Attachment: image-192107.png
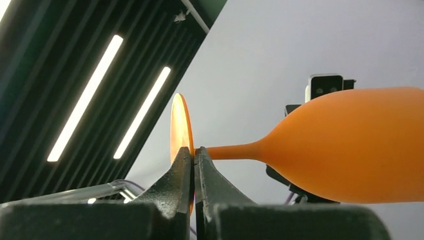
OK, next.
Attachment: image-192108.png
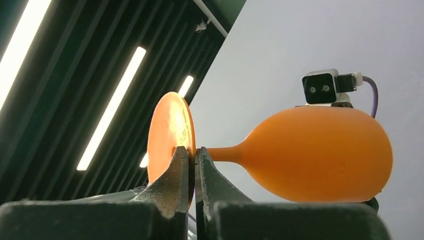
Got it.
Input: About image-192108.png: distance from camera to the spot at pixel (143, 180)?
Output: 333 centimetres
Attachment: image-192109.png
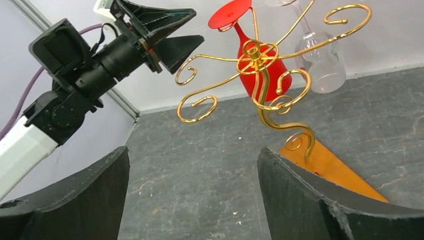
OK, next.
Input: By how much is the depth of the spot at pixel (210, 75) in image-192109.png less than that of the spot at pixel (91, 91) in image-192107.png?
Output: 141 centimetres
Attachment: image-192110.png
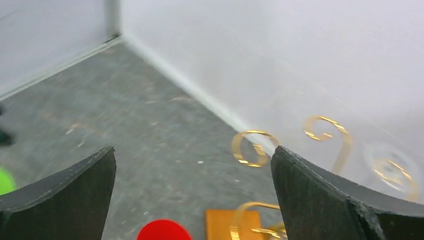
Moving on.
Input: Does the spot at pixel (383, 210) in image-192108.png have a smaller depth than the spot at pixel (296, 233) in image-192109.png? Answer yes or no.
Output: no
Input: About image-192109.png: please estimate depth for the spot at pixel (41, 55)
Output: 36 centimetres
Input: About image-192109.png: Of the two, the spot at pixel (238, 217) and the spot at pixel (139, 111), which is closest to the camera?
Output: the spot at pixel (238, 217)
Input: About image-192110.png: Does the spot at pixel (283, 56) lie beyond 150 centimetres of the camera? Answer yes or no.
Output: no
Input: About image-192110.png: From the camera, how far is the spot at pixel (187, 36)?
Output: 74 centimetres
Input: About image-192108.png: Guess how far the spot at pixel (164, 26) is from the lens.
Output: 239 centimetres
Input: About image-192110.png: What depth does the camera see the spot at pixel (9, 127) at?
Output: 62 centimetres
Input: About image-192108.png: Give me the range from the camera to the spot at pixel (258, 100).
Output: 94 centimetres
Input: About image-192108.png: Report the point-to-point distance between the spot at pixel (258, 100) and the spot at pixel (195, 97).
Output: 23 centimetres
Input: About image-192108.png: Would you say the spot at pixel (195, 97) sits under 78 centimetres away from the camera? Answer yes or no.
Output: no
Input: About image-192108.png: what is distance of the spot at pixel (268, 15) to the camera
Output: 95 centimetres
